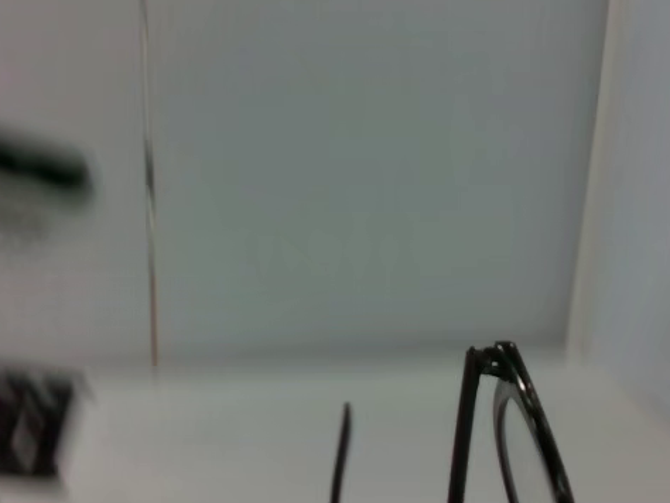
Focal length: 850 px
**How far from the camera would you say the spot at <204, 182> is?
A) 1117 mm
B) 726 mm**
B)

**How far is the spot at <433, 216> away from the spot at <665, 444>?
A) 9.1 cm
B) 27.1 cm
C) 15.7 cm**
B)

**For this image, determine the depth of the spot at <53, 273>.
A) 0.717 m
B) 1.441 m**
A)

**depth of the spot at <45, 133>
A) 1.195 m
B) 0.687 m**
B)

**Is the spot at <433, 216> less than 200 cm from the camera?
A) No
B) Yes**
B)

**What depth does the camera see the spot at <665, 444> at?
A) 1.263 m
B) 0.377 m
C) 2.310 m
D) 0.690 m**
D)

